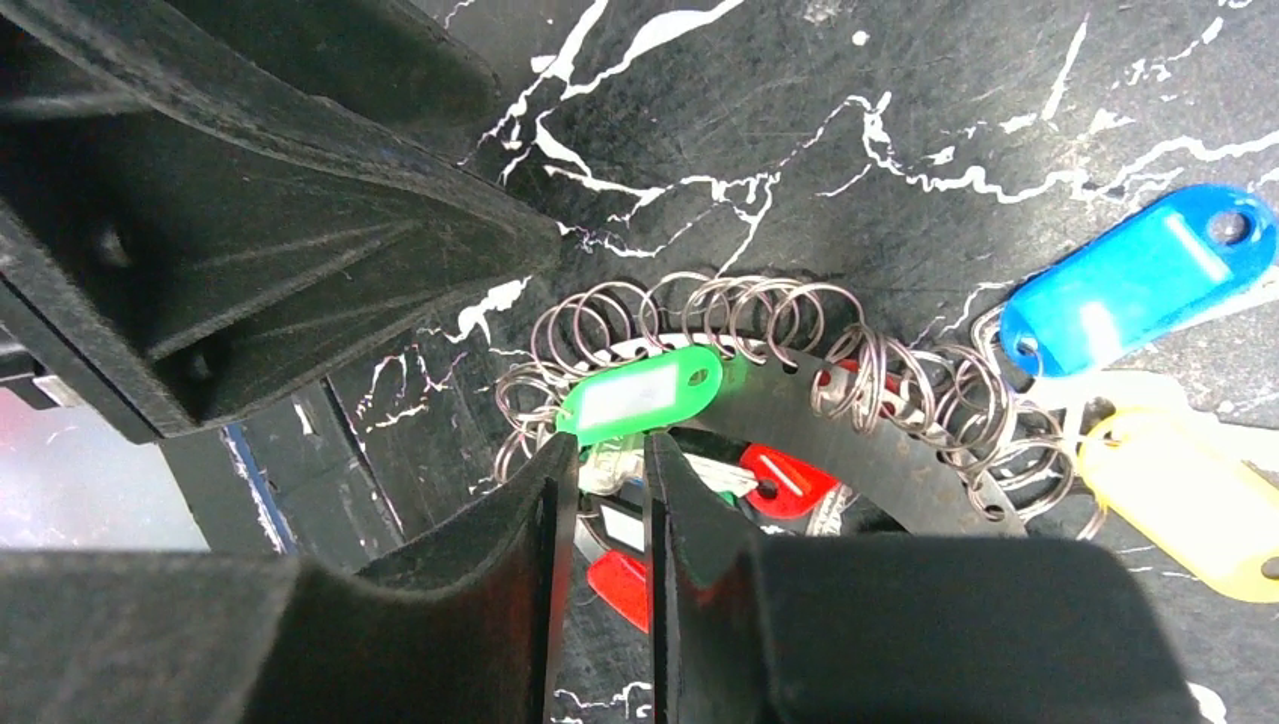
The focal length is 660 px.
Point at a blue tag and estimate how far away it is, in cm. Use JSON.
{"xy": [1153, 275], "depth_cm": 12.4}
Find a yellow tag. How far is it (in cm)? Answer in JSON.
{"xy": [1187, 493], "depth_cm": 13.1}
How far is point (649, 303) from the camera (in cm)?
17.8
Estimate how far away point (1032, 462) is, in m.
0.145
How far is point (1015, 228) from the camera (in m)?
0.137
